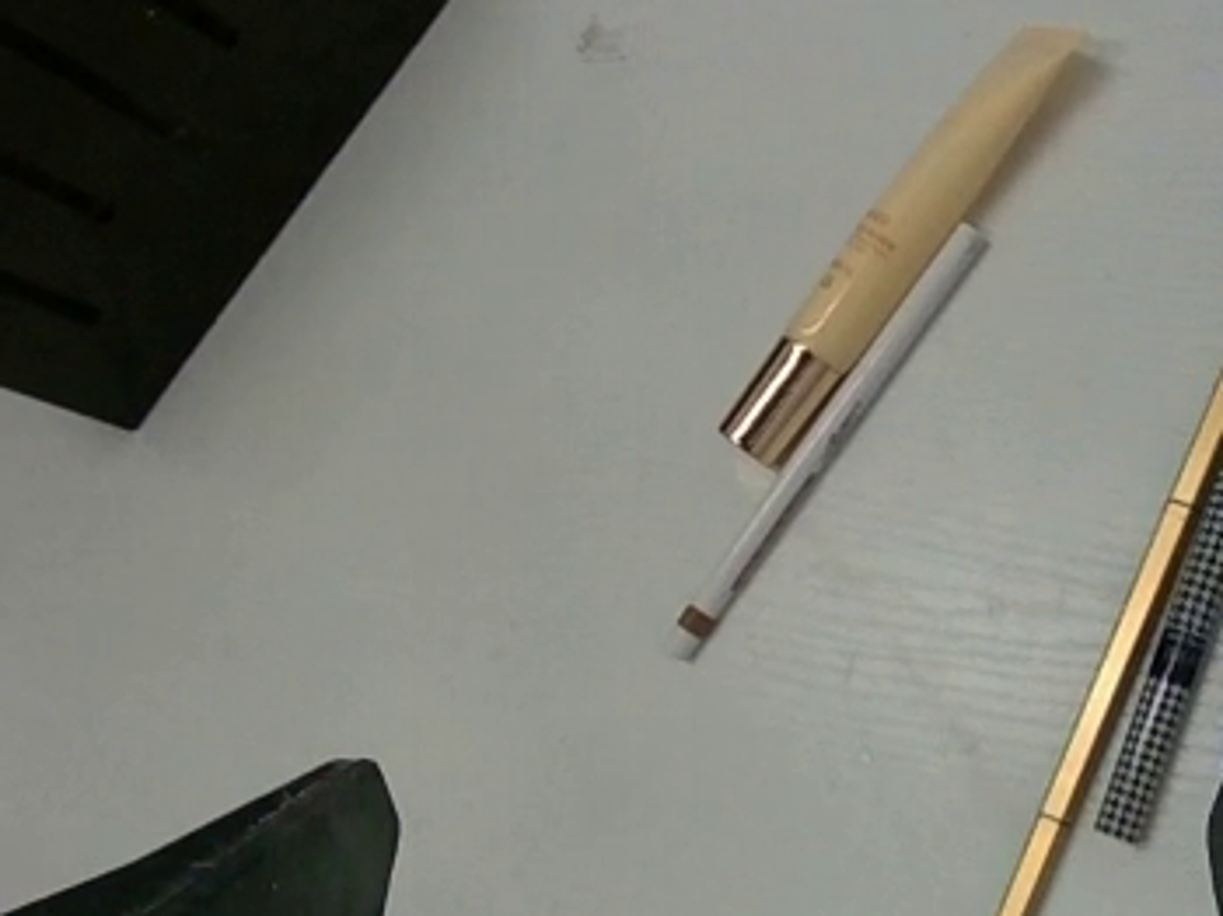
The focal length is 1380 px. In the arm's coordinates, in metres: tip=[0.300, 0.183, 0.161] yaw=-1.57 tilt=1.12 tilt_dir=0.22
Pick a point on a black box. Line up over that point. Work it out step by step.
Black box: pixel (40, 29)
Spot straight below the gripper: (1115, 848)
Gap right in the image ≈ -0.242 m
Gap up in the image ≈ 0.206 m
Image right, in the arm's axes = (cos(yaw), sin(yaw)) = (cos(-1.57), sin(-1.57)) = (0.001, -1.000)
Image up, in the arm's axes = (-sin(yaw), cos(yaw)) = (1.000, 0.001)
Move = gap right · image right + gap up · image up = -0.242 · (0.001, -1.000) + 0.206 · (1.000, 0.001) = (0.206, 0.242) m
Goal = tip + move = (0.300, 0.183) + (0.206, 0.242) = (0.506, 0.425) m
Distance to move = √(0.206² + 0.242²) = 0.318 m
Lined up before moving (within 0.02 m)? 0.318 ≥ 0.02, so no
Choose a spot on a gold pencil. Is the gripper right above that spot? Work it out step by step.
Gold pencil: pixel (1070, 781)
Spot straight below the gripper: (1115, 848)
Gap right in the image ≈ -0.008 m
Gap up in the image ≈ 0.014 m
Image right, in the arm's axes = (cos(yaw), sin(yaw)) = (cos(-1.57), sin(-1.57)) = (0.001, -1.000)
Image up, in the arm's axes = (-sin(yaw), cos(yaw)) = (1.000, 0.001)
Move = gap right · image right + gap up · image up = -0.008 · (0.001, -1.000) + 0.014 · (1.000, 0.001) = (0.014, 0.008) m
Goal = tip + move = (0.300, 0.183) + (0.014, 0.008) = (0.314, 0.191) m
Distance to move = √(0.014² + 0.008²) = 0.016 m
Lined up (within 0.02 m)? 0.016 < 0.02, so yes
